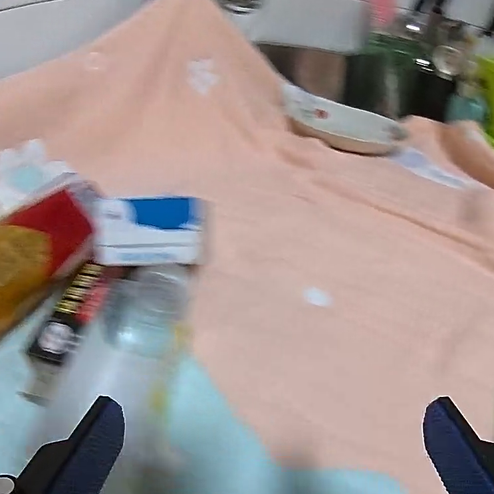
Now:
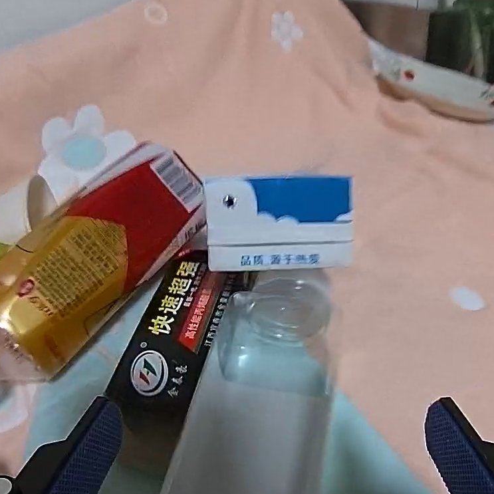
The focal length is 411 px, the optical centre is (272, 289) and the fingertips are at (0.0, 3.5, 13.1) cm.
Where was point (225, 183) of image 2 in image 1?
[109, 202]
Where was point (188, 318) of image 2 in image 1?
[89, 302]
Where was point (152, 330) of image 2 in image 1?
[62, 310]
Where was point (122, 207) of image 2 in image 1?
[47, 220]
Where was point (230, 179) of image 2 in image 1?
[116, 199]
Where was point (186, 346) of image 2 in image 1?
[85, 321]
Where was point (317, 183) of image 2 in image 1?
[174, 201]
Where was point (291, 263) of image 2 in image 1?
[154, 259]
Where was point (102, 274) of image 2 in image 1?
[30, 267]
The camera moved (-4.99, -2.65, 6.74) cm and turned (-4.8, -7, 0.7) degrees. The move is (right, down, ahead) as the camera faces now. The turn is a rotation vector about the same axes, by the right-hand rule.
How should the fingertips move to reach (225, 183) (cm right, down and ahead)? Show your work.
Match in image 1: (109, 202)
Lens distortion: too large to triangulate
Depth ≈ 16.9 cm
Right of the camera ≈ -2.0 cm
Down from the camera ≈ -4.5 cm
From the fingertips = (right, down, depth) - fingertips = (-2.0, -4.5, 16.9) - (0.0, 3.5, 13.1) = (-2.0, -8.0, 3.8) cm
Between the fingers? no
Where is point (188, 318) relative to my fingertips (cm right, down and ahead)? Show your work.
Match in image 1: (89, 302)
Lens distortion: noticeable, but triangulation still works here
Corrected for the turn = (89, 302) rotated by (4.8, 7, -0.7) degrees = (146, 270)
Disparity in y = 270 - 318 = -48 px
Pixels from centre = 270 - 289 = -19 px
Depth = (focal length × move down - pixels from centre × move ahead) / disparity = (411 × (-2.65) - (-19) × 6.74) / (-48) = (-1089.15 - (-128.06)) / (-48) = -961.09 / (-48) = 20.0 cm
Right of the camera = (x - centre x) × depth / focal length = (188 - 272) × 20.0 / 411 = -4.1 cm
Down from the camera = (y - centre y) × depth / focal length = (318 - 289) × 20.0 / 411 = 1.4 cm
From the fingertips = (right, down, depth) - fingertips = (-4.1, 1.4, 20.0) - (0.0, 3.5, 13.1) = (-4.1, -2.1, 6.9) cm
Between the fingers? no
